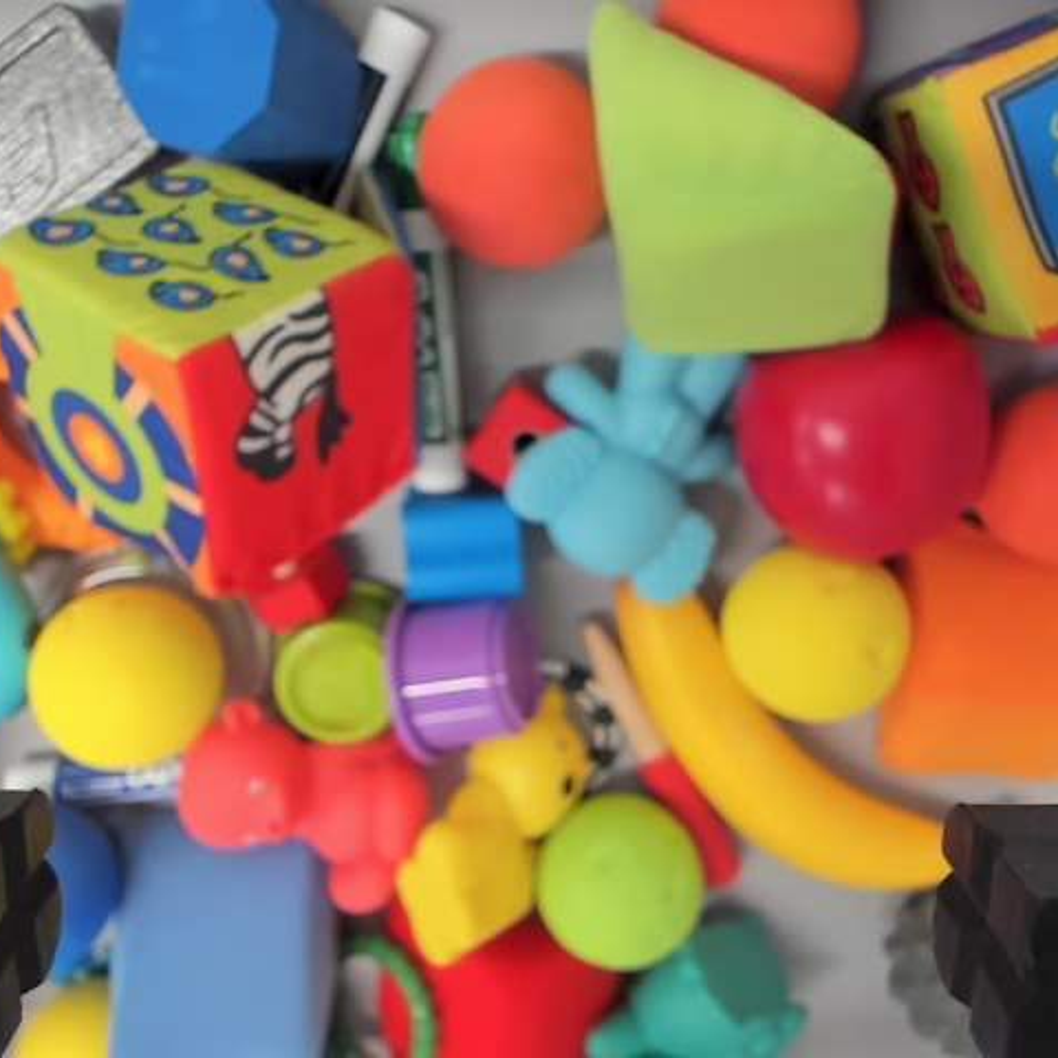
How broad is the green ball seen at (620, 880), in inches?
About 2.4 inches.

Which of these is closer to the viewer: the ABC cube or the purple cup?
The ABC cube.

how far away is the yellow banana from the camera in this shot
In inches, please.
About 15.4 inches.

